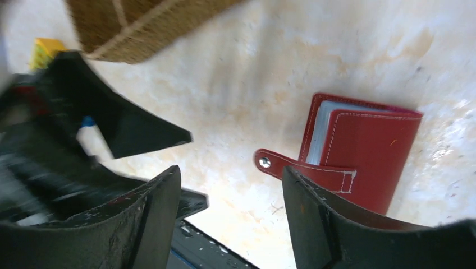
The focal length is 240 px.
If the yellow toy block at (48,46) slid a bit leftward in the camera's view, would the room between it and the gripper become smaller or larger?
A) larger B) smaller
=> A
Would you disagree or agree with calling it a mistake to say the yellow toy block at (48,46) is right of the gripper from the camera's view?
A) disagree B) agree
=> B
